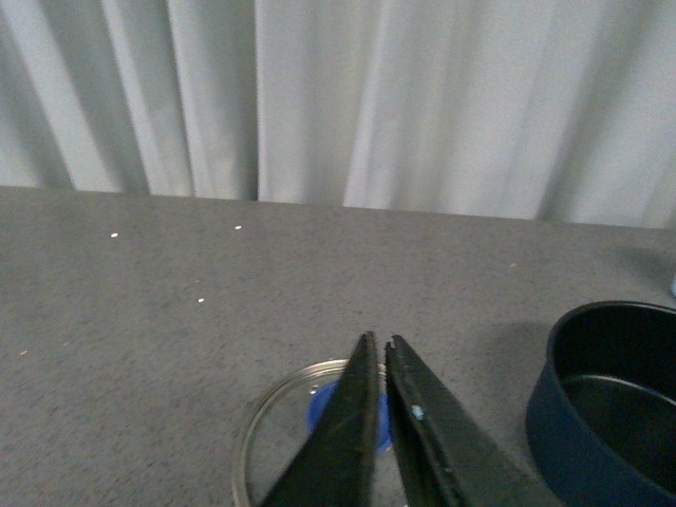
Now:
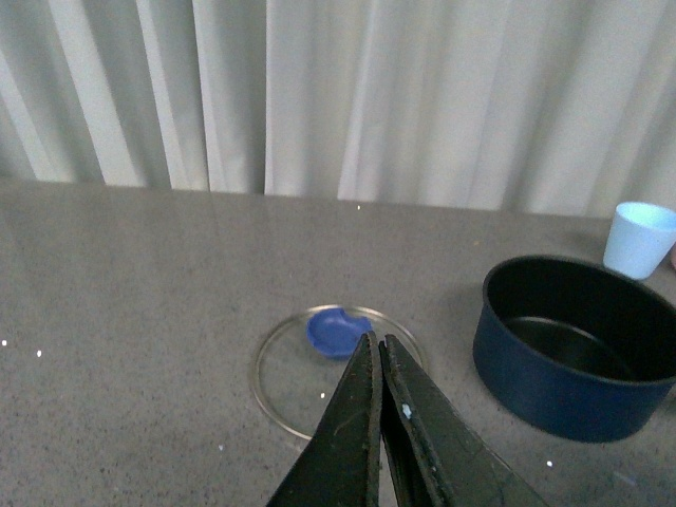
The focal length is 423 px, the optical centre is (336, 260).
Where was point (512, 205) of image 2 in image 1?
[550, 213]
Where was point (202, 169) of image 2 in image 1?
[185, 171]
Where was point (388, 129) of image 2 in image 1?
[405, 125]
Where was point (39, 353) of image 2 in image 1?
out of view
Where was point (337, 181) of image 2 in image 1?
[343, 184]
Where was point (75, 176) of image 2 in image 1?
[40, 181]
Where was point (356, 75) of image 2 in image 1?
[367, 59]
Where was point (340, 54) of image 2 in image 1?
[347, 33]
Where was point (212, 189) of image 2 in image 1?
[197, 194]
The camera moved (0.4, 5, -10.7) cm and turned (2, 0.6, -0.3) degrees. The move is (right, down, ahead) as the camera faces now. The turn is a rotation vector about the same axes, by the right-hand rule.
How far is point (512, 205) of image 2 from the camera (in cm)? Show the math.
Same point in image 1: (550, 213)
Lens distortion: small
Corrected for the turn = (550, 213) rotated by (-2, -0.6, 0.3) degrees = (544, 229)
Disparity in x = 544 - 512 = 32 px
Pixels from centre = 544 - 336 = 208 px
Depth = (focal length * move right - pixels from centre * move ahead) / disparity = (423 * 0.4 - 208 * (-10.7)) / 32 = (169.2 - (-2225.6)) / 32 = 2394.8 / 32 = 74.8 cm
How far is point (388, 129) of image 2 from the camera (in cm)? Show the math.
Same point in image 1: (405, 125)
Lens distortion: small
Corrected for the turn = (405, 125) rotated by (-2, -0.6, 0.3) degrees = (400, 142)
Disparity in y = 142 - 129 = 13 px
Pixels from centre = 142 - 260 = -118 px
Depth = (focal length * move down - pixels from centre * move ahead) / disparity = (423 * 5 - (-118) * (-10.7)) / 13 = (2115 - 1262.6) / 13 = 852.4 / 13 = 65.6 cm
